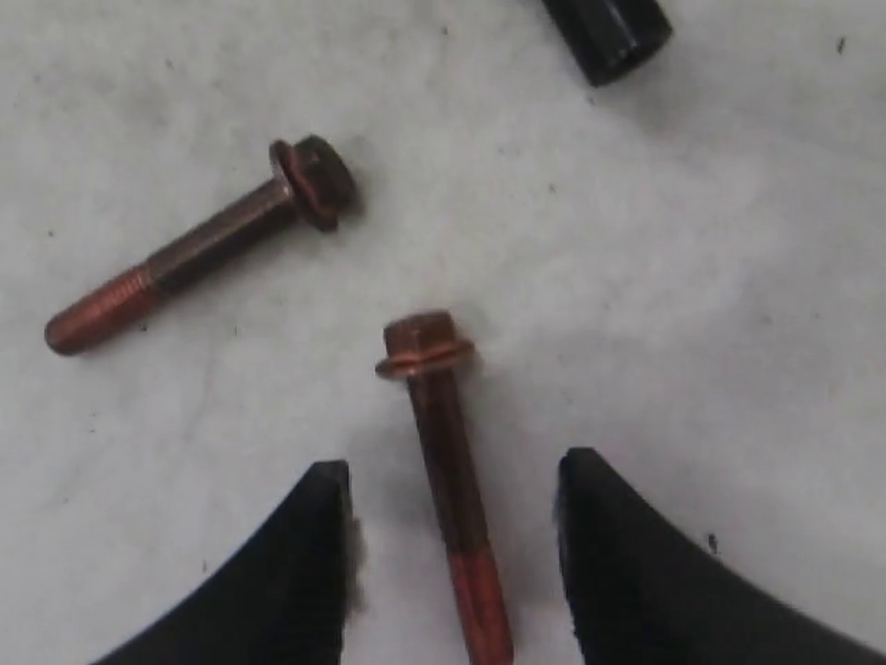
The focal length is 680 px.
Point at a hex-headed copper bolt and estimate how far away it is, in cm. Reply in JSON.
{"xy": [440, 417], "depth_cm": 13.7}
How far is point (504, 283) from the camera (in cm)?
14.2
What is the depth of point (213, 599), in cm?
7.6
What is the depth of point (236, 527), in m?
0.149
